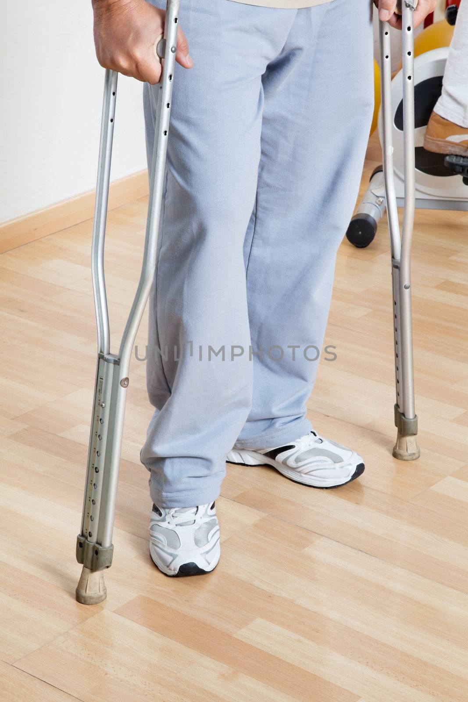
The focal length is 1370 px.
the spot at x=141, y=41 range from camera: 1.97 metres
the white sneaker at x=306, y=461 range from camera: 2.49 metres
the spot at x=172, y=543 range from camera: 2.25 metres
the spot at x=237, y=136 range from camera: 2.10 metres
